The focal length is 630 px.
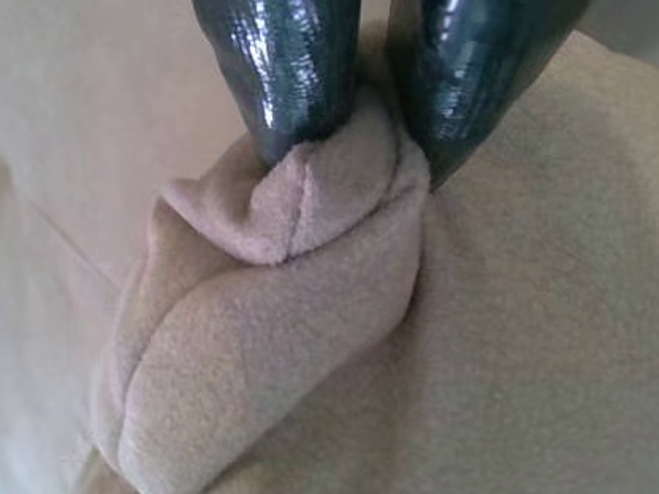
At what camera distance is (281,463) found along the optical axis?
90 mm

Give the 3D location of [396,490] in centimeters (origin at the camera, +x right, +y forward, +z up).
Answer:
(1.0, 9.7, -3.7)

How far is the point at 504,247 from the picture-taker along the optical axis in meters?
0.108

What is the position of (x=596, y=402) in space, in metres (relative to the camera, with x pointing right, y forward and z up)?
(0.047, 0.112, -0.027)

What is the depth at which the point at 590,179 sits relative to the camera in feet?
0.388

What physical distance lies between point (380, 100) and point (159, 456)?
0.056m

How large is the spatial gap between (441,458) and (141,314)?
51mm

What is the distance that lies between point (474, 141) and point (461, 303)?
1.29 inches

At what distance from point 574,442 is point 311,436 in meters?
0.048

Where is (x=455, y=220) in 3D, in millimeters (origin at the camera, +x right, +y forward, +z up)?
(20, 103, 4)

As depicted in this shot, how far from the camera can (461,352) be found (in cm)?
10.0

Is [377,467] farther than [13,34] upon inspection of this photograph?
No

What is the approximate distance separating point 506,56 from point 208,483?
6.8cm

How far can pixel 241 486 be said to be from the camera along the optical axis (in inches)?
3.50

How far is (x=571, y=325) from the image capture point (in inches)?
4.37

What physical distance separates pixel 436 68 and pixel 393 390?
50 mm

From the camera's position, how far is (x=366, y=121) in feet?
0.245

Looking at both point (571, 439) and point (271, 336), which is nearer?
point (271, 336)

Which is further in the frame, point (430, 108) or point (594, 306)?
point (594, 306)

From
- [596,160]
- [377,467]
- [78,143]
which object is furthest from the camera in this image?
[78,143]

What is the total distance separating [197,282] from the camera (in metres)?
0.085

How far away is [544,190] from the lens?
0.114 m

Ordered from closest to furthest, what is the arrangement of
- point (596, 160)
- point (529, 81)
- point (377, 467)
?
point (529, 81) → point (377, 467) → point (596, 160)
